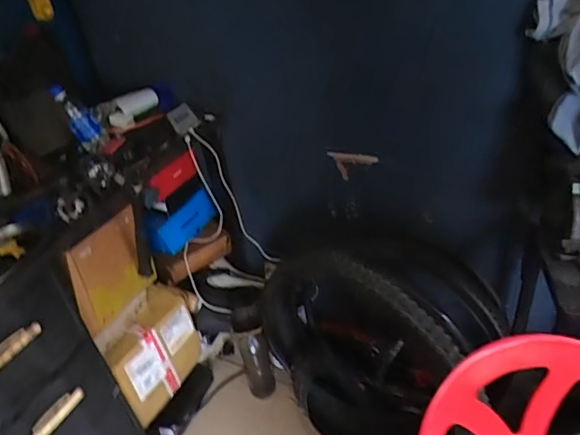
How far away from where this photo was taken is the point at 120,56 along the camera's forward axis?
1.56m

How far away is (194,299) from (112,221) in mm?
400

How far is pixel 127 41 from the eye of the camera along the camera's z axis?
1.50 meters

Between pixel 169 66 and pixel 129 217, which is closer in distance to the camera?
pixel 129 217

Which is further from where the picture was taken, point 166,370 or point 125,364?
point 166,370

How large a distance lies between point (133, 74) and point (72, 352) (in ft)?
2.91

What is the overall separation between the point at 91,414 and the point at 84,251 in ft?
1.23

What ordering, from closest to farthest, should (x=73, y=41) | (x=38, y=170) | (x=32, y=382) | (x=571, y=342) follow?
(x=571, y=342) < (x=32, y=382) < (x=38, y=170) < (x=73, y=41)

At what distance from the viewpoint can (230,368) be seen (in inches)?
70.55

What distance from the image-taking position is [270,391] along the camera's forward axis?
1.69 metres

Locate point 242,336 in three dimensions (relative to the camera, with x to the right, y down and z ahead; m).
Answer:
(-0.142, 0.357, 1.529)

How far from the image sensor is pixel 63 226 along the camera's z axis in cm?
105.4

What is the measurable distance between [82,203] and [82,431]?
20.69 inches

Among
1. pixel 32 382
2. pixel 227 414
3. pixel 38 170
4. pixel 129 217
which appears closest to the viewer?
pixel 32 382

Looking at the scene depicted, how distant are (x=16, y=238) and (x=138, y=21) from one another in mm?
696

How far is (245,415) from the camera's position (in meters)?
1.63

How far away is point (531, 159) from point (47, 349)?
109.3 centimetres

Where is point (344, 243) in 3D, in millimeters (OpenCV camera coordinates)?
(170, 82, 1592)

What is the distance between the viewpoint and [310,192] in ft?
4.95

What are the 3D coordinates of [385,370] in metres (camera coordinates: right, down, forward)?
(0.307, 0.488, 1.630)

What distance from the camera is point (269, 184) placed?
1563 millimetres

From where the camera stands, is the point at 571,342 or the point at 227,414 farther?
the point at 227,414

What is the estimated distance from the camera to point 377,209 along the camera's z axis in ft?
4.77
